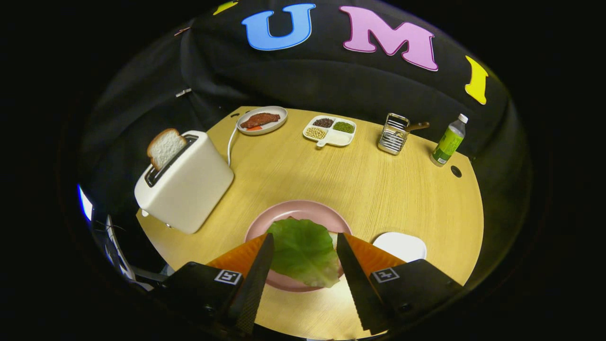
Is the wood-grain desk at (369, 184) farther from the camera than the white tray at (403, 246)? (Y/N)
Y
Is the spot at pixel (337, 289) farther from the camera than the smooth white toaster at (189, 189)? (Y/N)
N
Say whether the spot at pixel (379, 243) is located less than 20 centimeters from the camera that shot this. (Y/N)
N
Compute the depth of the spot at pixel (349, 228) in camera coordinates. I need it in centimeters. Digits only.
25.6
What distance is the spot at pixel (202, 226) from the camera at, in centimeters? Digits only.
29.9
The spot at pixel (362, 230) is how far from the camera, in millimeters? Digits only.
286
